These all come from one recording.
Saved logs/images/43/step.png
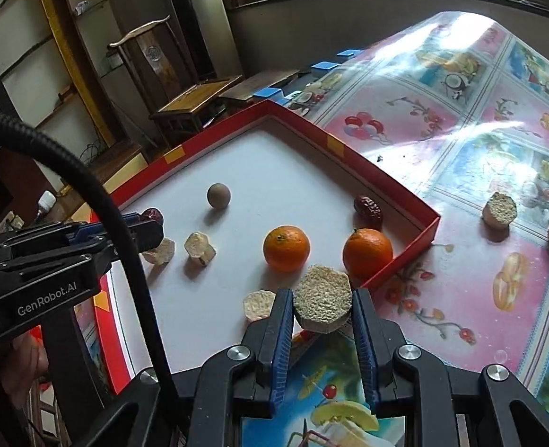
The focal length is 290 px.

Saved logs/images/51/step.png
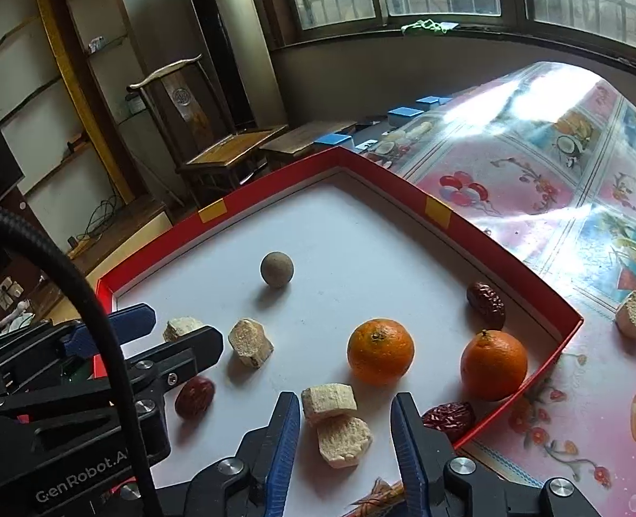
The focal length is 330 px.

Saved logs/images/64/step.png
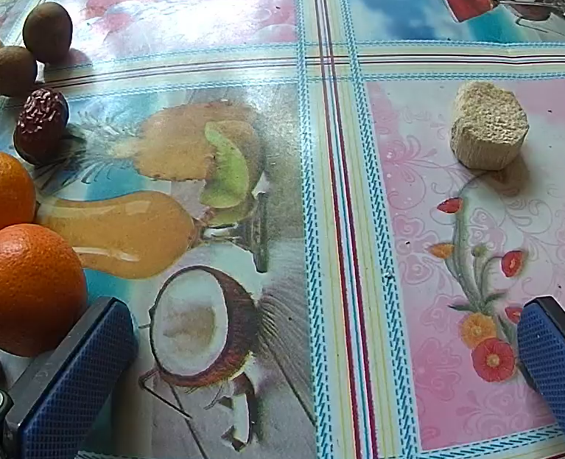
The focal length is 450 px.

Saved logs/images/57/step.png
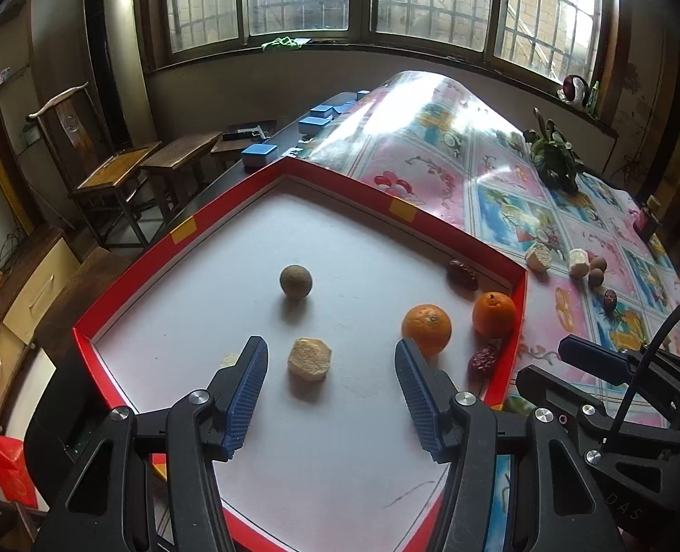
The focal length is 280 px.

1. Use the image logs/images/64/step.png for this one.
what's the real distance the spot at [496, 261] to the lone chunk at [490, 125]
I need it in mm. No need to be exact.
Around 41 millimeters.
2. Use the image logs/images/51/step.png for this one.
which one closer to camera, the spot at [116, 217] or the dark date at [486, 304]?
The dark date at [486, 304].
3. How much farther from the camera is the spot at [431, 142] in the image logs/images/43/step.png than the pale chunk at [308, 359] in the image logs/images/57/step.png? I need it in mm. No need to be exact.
127 millimeters.
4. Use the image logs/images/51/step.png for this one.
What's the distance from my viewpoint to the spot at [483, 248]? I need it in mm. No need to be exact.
Around 195 millimeters.
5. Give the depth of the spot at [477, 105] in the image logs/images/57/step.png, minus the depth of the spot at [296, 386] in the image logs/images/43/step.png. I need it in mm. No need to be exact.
295 millimeters.
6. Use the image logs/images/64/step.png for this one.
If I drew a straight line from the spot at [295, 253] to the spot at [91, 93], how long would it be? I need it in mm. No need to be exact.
Around 105 millimeters.
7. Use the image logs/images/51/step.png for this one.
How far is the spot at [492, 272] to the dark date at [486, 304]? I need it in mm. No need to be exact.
Around 33 millimeters.
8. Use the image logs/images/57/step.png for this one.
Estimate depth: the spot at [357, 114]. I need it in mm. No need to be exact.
Around 368 millimeters.
